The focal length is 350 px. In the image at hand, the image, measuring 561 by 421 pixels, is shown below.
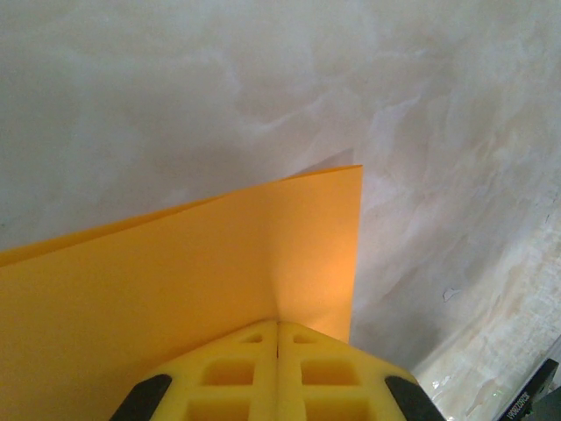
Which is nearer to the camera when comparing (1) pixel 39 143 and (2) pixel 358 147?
(1) pixel 39 143

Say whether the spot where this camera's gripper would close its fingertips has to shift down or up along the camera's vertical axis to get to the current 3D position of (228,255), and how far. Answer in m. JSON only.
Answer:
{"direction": "up", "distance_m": 0.025}

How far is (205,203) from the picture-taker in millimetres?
69

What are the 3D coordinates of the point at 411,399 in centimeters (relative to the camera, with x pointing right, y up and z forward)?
(2.3, -3.1, 5.7)

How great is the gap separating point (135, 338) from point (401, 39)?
0.310 ft

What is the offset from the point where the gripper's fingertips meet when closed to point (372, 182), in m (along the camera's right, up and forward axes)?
(0.028, 0.043, 0.006)

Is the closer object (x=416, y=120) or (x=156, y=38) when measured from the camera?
(x=156, y=38)

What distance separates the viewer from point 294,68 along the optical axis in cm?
7.2

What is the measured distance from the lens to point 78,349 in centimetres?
6.3

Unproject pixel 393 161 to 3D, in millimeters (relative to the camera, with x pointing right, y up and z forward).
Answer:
(35, 15, 102)

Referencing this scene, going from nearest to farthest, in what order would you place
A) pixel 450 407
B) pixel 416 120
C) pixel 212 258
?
pixel 212 258
pixel 416 120
pixel 450 407

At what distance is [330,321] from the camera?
0.351ft

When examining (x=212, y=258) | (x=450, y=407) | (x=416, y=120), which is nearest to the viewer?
(x=212, y=258)

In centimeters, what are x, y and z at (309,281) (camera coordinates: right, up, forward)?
(1.0, -1.8, 9.5)

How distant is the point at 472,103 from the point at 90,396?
13.9cm

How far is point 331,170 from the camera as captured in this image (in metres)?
0.087

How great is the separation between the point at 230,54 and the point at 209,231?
0.112 ft

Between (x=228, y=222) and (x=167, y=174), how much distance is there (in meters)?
0.017

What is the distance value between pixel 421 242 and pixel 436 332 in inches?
2.55

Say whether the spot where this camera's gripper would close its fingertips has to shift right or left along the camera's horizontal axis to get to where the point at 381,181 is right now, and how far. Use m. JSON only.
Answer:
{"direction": "right", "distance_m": 0.031}

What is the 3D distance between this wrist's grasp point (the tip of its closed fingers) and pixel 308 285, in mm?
17

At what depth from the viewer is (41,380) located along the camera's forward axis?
6.1 centimetres

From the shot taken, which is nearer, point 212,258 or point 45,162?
point 45,162

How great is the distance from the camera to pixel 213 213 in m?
0.070

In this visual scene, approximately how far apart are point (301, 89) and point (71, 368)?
7.1 cm

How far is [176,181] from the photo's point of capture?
0.064 metres

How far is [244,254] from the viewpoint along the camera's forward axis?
0.256ft
